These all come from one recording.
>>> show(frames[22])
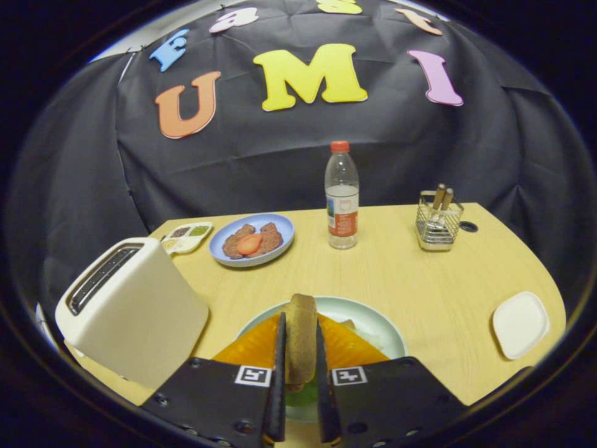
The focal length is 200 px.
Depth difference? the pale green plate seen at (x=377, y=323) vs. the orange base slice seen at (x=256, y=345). 11.7 cm farther.
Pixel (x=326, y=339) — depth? Maybe 10.0 cm.
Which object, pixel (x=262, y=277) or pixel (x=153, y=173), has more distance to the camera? Pixel (x=153, y=173) is more distant.
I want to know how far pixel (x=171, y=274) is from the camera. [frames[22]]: Approximately 21.3 cm.
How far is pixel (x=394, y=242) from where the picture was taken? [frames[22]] The camera is 40.7 cm from pixel (x=394, y=242).
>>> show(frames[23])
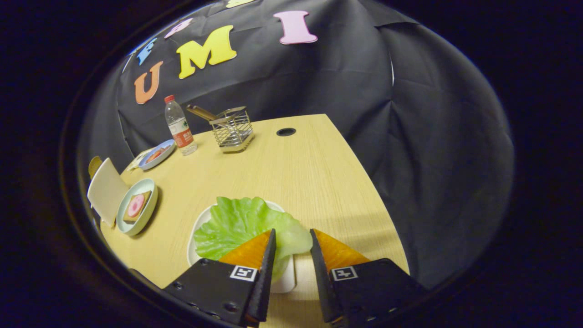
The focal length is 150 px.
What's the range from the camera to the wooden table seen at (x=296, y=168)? Estimated at 27.7 cm.
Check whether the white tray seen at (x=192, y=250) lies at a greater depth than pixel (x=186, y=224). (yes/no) No.
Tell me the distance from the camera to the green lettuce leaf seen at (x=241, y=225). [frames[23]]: Depth: 15.5 cm.
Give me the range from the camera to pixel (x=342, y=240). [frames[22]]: The camera is 40.7 cm from pixel (x=342, y=240).
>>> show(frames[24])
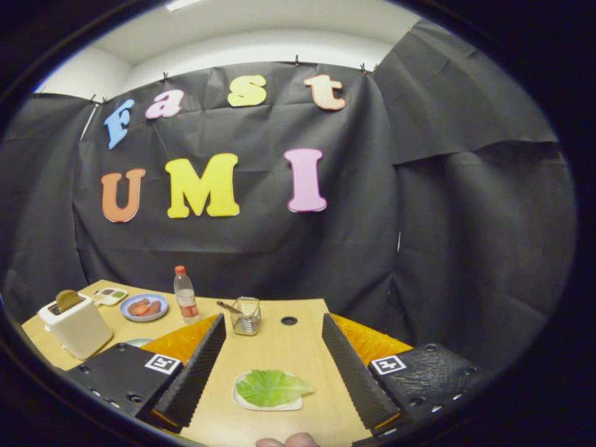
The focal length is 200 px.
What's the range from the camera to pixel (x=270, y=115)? 80.2 cm, roughly.
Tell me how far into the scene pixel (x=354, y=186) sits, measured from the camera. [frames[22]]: Looks like 35.0 cm.
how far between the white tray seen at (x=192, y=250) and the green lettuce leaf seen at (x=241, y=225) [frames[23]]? 9.0 cm
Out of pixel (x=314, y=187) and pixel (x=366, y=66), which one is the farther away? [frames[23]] That's pixel (x=366, y=66).
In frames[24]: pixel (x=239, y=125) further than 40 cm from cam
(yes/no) Yes.
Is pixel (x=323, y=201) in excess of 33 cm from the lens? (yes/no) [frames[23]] No.
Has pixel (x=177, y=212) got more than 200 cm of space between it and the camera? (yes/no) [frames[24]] No.
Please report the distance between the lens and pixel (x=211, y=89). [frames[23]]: 53.2 cm from the camera.
